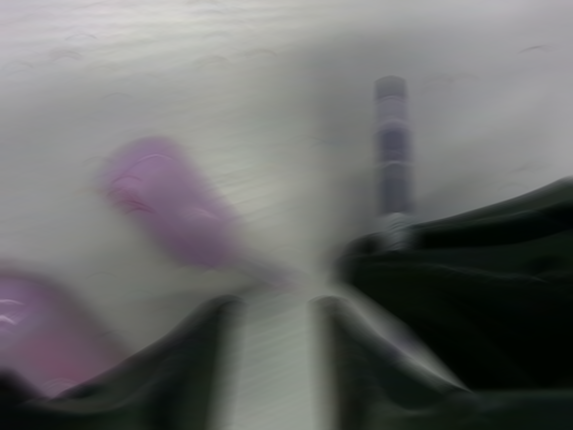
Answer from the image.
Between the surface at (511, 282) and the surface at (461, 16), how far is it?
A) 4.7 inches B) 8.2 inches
A
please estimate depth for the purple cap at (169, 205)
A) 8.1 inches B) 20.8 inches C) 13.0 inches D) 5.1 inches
D
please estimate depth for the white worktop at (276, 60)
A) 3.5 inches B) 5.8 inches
B
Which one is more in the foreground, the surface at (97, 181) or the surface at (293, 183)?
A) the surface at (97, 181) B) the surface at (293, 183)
A
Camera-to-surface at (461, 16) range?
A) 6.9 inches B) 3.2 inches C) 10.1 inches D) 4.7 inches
A
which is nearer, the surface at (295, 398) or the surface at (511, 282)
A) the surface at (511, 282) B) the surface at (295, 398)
A
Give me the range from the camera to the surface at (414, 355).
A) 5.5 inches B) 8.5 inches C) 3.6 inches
B
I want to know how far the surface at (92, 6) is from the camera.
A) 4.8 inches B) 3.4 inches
A
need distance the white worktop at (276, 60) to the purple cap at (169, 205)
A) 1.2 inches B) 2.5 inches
B
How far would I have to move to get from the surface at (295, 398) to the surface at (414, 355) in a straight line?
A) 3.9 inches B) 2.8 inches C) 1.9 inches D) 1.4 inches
B
